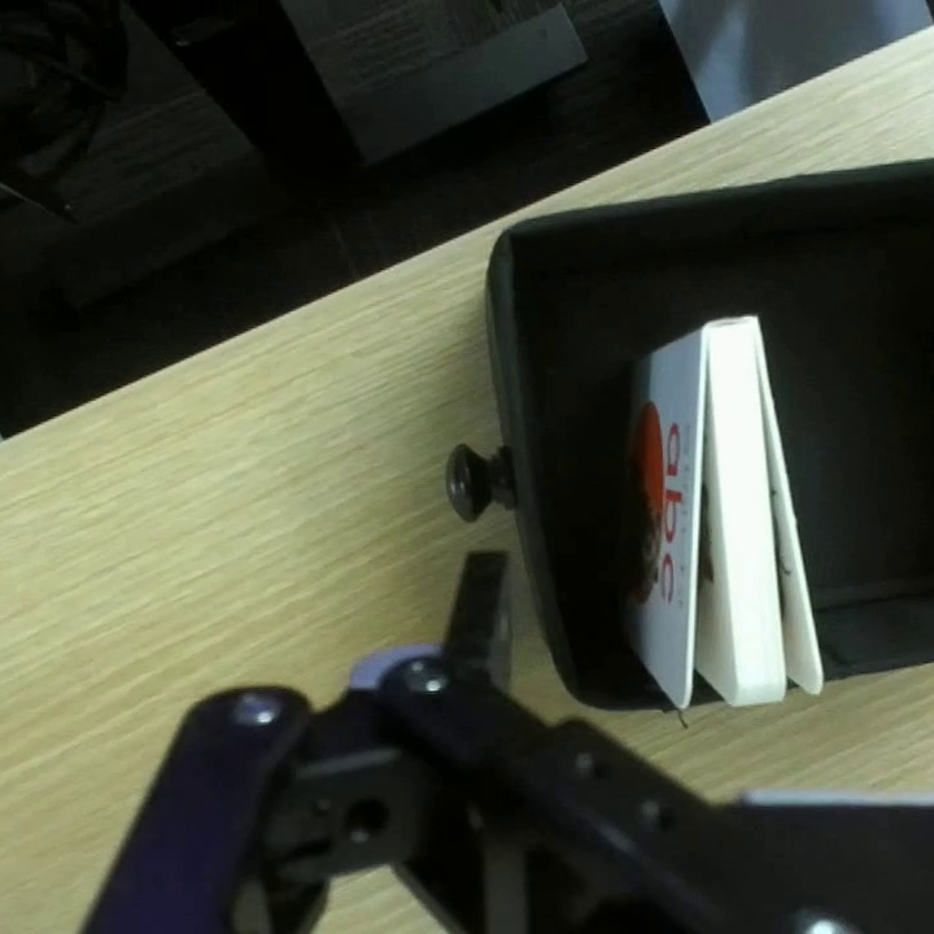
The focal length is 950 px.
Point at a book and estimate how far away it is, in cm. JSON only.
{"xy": [721, 624], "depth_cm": 23.0}
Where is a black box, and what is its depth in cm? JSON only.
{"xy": [906, 267], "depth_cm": 32.7}
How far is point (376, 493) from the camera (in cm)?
32.2
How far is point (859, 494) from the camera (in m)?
0.329
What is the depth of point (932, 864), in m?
0.088
